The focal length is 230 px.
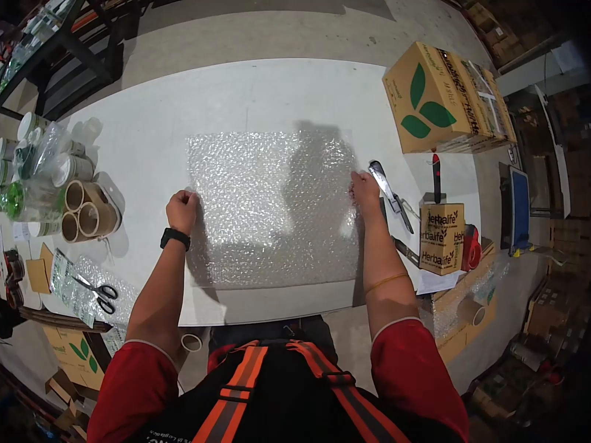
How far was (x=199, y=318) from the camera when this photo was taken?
540 millimetres

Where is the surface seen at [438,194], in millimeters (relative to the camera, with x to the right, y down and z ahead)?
(472, -90, 635)

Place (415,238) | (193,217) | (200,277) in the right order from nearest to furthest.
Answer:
(193,217) → (200,277) → (415,238)

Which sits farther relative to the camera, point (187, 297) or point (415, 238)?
point (415, 238)

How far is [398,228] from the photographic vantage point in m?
0.61

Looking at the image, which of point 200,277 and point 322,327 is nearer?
point 200,277

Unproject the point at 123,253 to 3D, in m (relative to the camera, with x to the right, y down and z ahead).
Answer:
(-0.488, 0.091, 0.506)

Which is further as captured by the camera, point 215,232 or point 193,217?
point 215,232

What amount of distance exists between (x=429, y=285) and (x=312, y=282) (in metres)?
0.41

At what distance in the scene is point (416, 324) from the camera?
274 millimetres

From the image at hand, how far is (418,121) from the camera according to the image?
0.50 metres

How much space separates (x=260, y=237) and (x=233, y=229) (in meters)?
0.07

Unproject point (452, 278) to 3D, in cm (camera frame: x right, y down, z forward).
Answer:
(57.5, 20.2, 65.8)

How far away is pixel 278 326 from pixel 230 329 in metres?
0.13

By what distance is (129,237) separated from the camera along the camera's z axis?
1.670 ft

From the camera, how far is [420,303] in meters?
0.76

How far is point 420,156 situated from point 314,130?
1.166 ft

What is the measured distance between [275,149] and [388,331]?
47.0 centimetres

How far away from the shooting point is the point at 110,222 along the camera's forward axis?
0.45 meters

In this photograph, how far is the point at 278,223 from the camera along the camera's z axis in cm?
55.2

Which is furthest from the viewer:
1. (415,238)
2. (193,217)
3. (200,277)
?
(415,238)

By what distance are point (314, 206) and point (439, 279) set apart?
50.4cm

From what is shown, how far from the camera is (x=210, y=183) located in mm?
526
